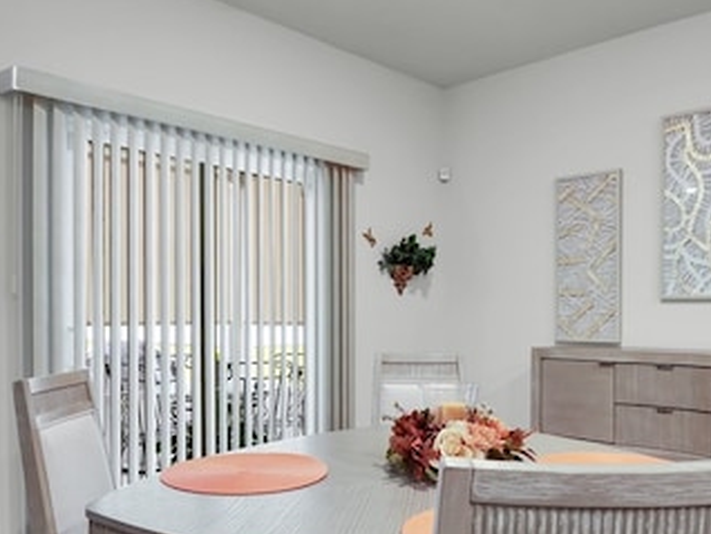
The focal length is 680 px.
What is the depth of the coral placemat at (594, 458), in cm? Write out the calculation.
Edges: (537, 460), (665, 460)
Physical span ≈ 33.2 cm
Apparent span = 665 - 537 = 128 px
Distance from the camera = focal length * physical span / apparent span = 680 * 33.2 / 128 = 176.4 cm
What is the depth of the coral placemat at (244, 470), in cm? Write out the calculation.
Edges: (160, 473), (327, 473)
Physical span ≈ 39.6 cm
Apparent span = 327 - 160 = 167 px
Distance from the camera = focal length * physical span / apparent span = 680 * 39.6 / 167 = 161.2 cm
